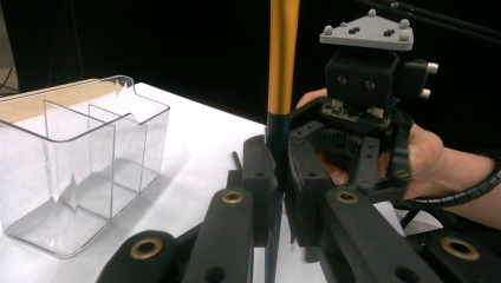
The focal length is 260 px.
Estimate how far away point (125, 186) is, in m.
0.225
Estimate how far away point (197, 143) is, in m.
0.377
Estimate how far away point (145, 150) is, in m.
0.235
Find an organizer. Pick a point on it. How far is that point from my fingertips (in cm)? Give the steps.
Where the fingertips would meet: pixel (272, 158), depth ≈ 11.4 cm
Organizer: pixel (51, 199), depth ≈ 16.4 cm
Forward = object depth - fingertip depth = 16.4 - 11.4 = 5.0 cm
Right of the fingertips ≈ -13.8 cm
Down from the fingertips ≈ 3.0 cm
Straight-line distance = √(forward² + right² + down²) = √(5.0² + (-13.8)² + 3.0²) = 15.0 cm
